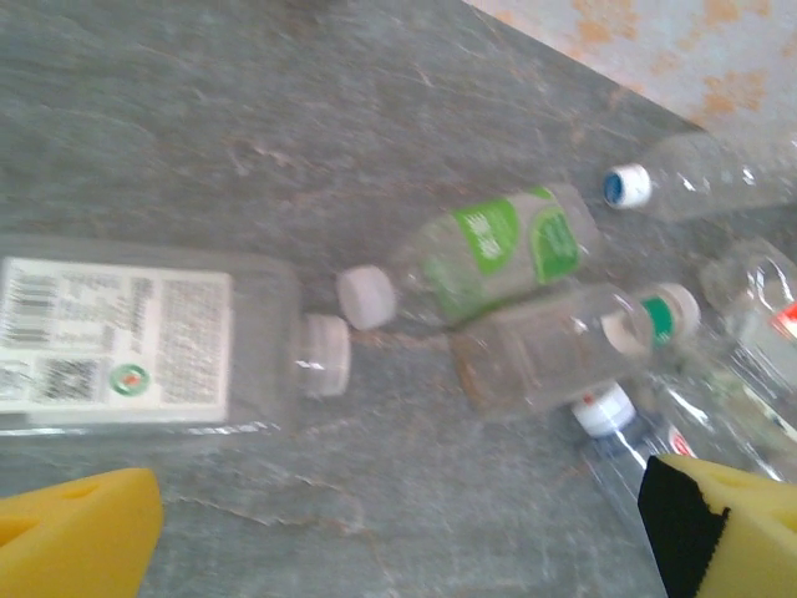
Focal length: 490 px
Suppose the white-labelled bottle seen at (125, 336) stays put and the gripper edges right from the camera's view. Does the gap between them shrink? no
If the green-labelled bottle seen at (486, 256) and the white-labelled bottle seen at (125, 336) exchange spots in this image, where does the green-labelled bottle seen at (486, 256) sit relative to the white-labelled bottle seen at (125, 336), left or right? left
